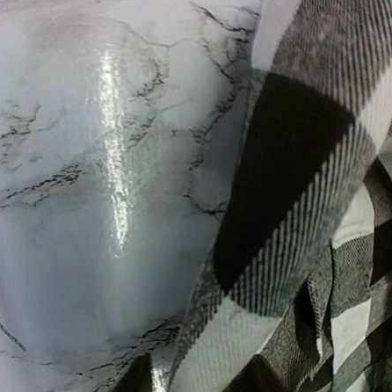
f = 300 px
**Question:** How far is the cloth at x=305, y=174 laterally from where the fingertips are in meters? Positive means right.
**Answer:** 0.020

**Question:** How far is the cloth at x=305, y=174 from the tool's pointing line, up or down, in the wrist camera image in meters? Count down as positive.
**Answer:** -0.071

